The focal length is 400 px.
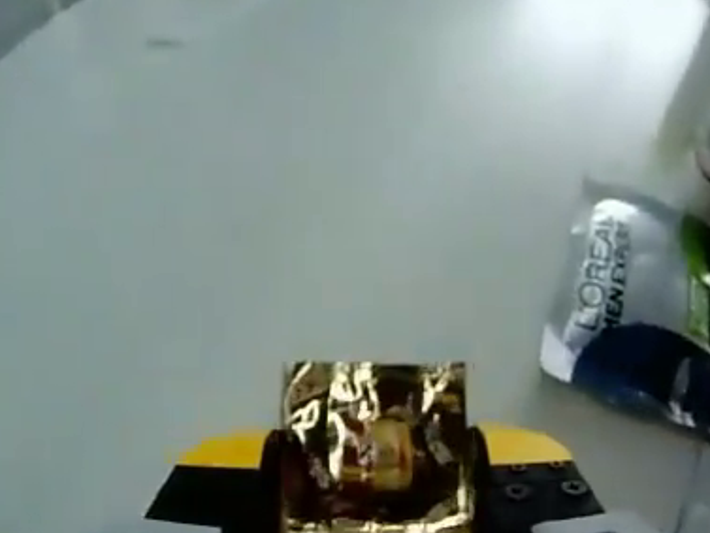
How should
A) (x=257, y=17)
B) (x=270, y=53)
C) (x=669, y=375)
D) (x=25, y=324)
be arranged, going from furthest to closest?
(x=257, y=17) → (x=270, y=53) → (x=25, y=324) → (x=669, y=375)

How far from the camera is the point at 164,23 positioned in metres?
0.339

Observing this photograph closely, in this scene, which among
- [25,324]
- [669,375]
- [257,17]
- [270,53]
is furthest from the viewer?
[257,17]

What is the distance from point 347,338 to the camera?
14.4cm

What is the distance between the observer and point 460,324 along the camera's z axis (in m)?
0.143

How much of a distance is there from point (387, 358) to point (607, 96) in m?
0.236

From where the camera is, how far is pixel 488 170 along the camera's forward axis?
184mm

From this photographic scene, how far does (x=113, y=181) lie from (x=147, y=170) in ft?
0.080

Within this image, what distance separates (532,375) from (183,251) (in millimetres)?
154

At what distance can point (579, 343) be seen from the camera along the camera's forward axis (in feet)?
0.435

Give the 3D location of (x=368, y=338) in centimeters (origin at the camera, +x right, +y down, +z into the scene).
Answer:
(0.5, 2.6, 14.3)

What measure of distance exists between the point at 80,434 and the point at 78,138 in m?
0.218

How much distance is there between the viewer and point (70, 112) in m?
0.260

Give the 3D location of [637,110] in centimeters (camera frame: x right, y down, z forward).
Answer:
(19.7, -10.8, 21.2)

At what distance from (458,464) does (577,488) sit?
47 mm

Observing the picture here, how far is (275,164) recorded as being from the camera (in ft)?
0.637

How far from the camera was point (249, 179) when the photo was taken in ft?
0.625

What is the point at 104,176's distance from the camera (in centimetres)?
20.5

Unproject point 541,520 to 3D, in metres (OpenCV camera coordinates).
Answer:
(0.036, 0.050, 0.061)

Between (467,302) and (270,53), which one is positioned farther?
(270,53)

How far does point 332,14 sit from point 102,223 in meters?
0.255

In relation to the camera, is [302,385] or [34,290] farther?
[34,290]

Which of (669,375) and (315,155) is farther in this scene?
(315,155)
